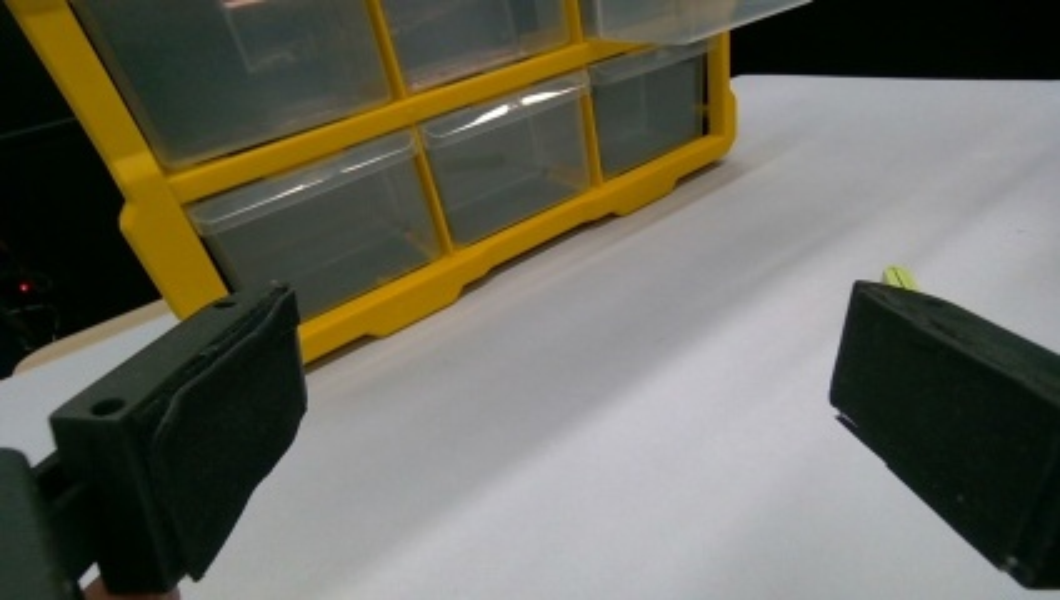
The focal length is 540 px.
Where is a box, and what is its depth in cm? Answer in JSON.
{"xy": [321, 228], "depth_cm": 28.9}
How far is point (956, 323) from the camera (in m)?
0.072
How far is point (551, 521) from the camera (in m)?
0.195
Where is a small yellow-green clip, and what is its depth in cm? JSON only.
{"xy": [896, 271], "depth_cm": 26.0}
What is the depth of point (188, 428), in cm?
6.4
